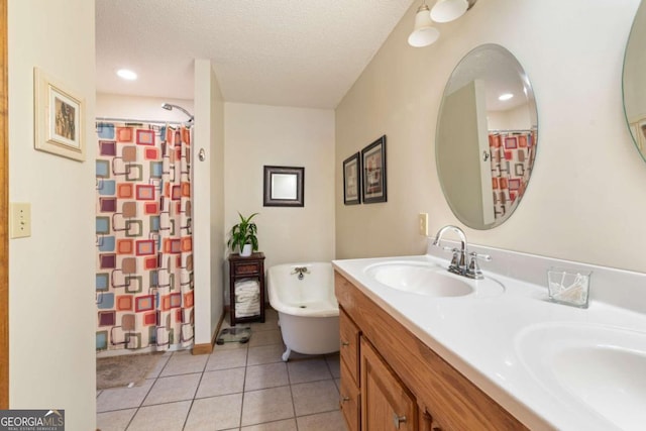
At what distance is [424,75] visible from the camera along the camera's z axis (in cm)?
148

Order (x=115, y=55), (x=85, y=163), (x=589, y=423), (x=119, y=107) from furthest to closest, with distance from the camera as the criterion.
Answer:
1. (x=119, y=107)
2. (x=115, y=55)
3. (x=85, y=163)
4. (x=589, y=423)

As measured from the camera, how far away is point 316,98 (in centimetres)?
294

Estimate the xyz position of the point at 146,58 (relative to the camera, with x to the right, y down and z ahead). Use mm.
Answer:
(-1475, -1319, 2150)

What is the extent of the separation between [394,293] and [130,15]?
2324 mm

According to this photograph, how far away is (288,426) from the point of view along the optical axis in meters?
1.38

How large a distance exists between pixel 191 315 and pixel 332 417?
1409mm

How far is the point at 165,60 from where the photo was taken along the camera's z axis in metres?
2.18

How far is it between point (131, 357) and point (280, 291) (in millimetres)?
1279

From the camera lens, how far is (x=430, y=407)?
0.58m

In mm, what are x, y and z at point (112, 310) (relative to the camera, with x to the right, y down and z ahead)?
(-1708, 770, 2084)

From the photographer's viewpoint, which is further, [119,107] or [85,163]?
[119,107]

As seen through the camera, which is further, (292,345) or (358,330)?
(292,345)

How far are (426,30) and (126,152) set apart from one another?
228 cm

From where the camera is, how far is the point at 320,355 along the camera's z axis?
2.09 meters

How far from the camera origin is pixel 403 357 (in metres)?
0.69

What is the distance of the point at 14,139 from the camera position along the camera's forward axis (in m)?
0.81

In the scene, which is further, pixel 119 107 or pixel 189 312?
pixel 119 107

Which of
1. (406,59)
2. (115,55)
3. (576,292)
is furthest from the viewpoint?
(115,55)

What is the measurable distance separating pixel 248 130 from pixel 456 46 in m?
2.38

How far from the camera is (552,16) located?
0.83m

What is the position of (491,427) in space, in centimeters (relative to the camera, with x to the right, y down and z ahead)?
(27, 34, 42)

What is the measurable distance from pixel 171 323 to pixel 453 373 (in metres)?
2.35
